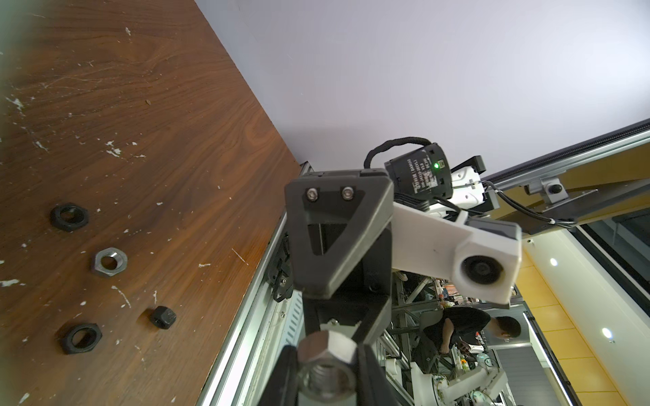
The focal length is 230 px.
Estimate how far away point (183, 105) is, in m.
0.358
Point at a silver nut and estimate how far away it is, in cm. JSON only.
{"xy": [111, 252], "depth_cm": 21.8}
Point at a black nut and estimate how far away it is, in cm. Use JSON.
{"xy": [68, 216], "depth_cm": 20.6}
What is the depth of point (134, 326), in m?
0.224
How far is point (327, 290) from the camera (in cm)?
8.8
